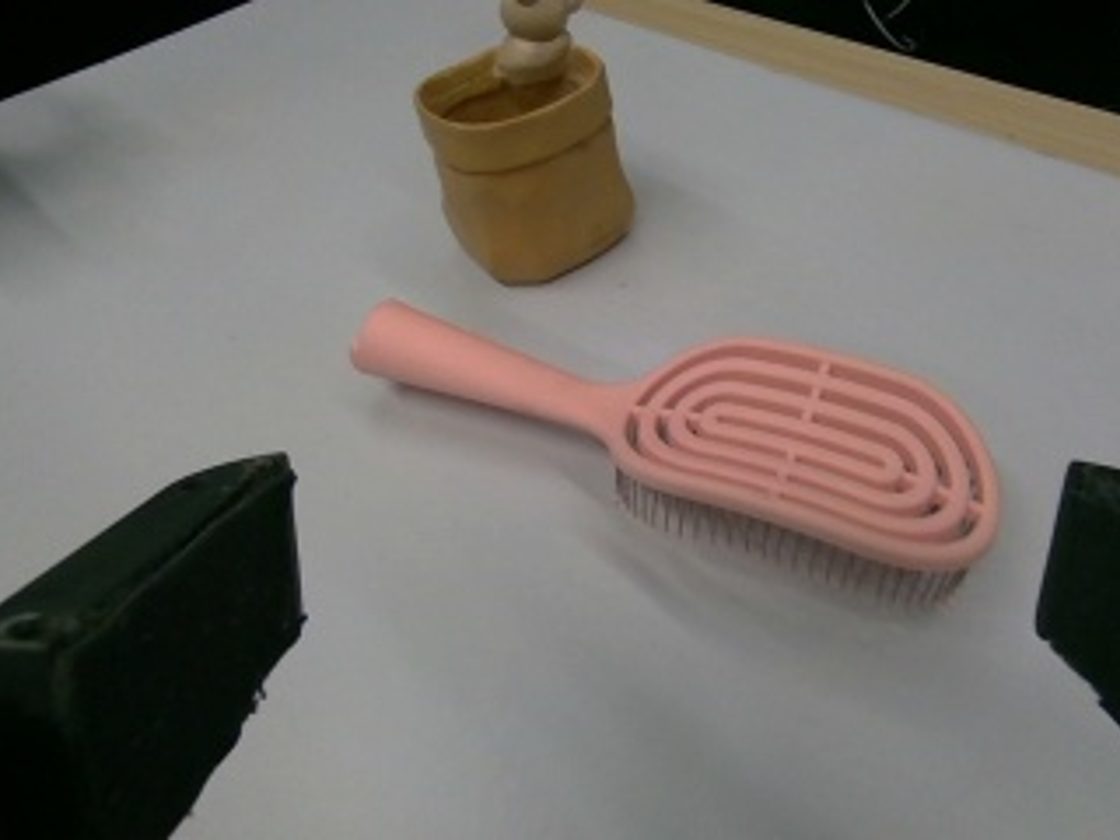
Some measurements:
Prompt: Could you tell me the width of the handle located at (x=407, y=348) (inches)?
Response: It measures about 0.9 in.

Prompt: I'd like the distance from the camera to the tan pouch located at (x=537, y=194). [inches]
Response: Close to 11.9 in.

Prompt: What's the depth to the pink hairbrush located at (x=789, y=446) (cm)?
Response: The depth is 22.7 cm.

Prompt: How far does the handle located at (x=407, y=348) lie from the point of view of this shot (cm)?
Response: It's roughly 27.6 cm from the lens.

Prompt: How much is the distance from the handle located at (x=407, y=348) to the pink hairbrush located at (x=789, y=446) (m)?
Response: Roughly 0.139 m in a straight line.

